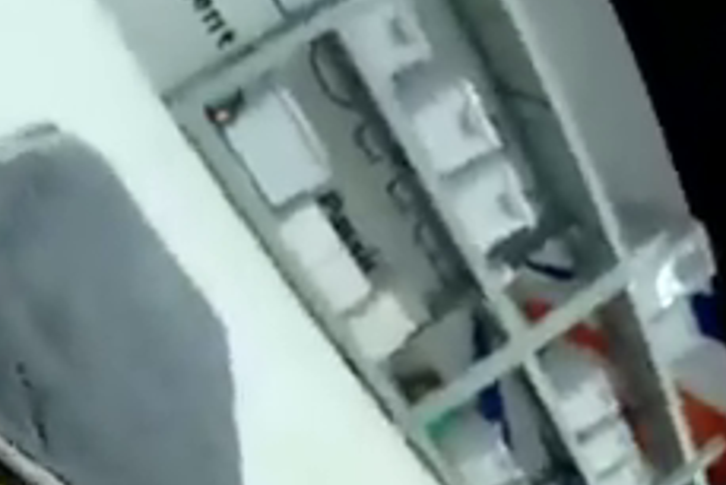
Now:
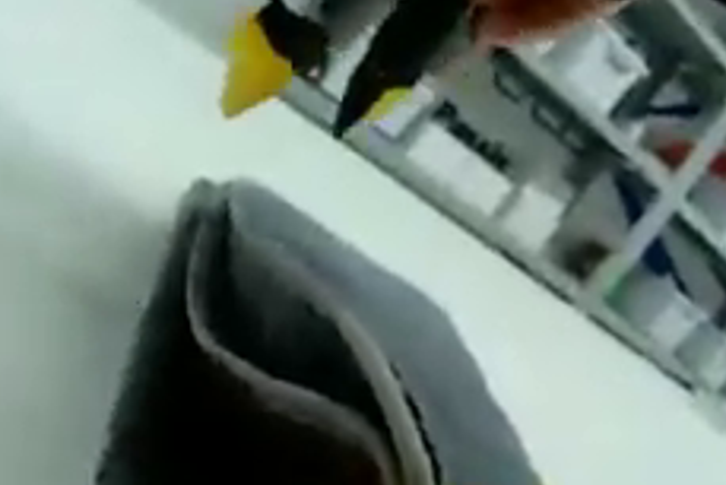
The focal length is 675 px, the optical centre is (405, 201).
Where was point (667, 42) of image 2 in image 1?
[563, 202]
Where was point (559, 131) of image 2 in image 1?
[433, 255]
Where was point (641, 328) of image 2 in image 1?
[454, 464]
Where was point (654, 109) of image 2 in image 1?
[531, 263]
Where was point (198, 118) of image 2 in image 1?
[78, 89]
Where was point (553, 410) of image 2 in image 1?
[308, 475]
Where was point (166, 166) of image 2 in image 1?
[25, 106]
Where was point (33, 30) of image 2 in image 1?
out of view
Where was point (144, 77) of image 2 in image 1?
[47, 34]
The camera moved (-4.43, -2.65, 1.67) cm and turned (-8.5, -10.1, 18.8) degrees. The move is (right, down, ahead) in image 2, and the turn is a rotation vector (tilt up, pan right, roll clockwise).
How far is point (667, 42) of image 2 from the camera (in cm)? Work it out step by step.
Same point in image 1: (563, 202)
Lens distortion: too large to triangulate
Depth ≈ 277.9 cm
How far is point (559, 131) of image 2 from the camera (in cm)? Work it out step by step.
Same point in image 1: (433, 255)
Lens distortion: small
Corrected for the turn = (433, 255) rotated by (8.5, 10.1, -18.8) degrees = (552, 124)
Disparity in x = 552 - 559 = -7 px, too small to triangulate
Depth ≈ 304.7 cm
